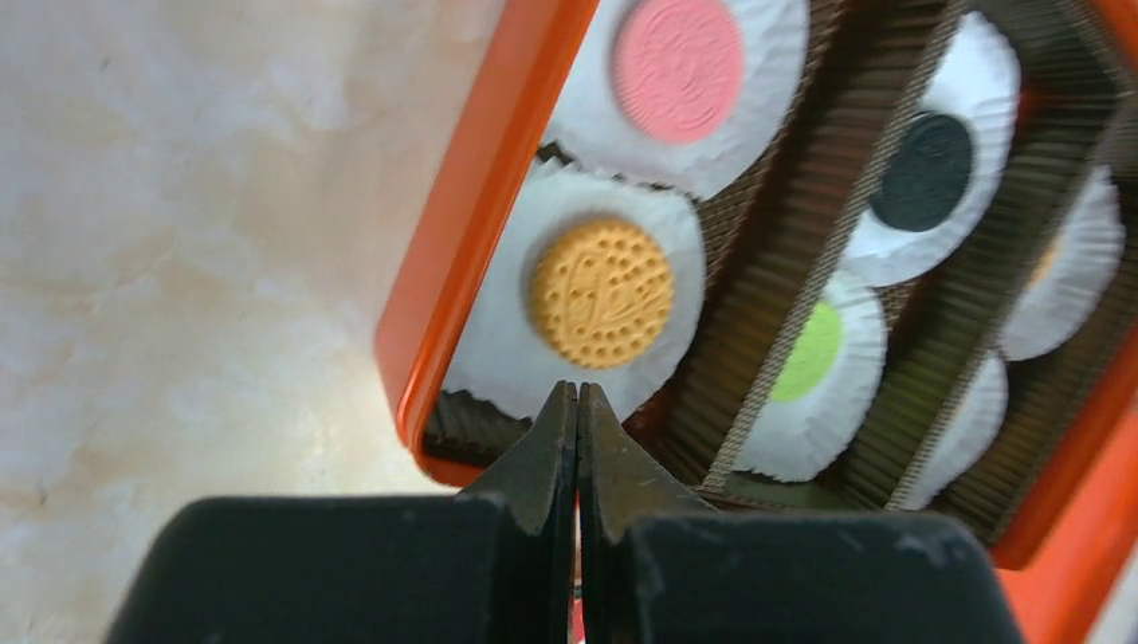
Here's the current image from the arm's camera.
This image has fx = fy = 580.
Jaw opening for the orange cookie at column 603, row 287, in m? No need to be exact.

Approximately 0.05 m

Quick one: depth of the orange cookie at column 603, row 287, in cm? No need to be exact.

Approximately 18 cm

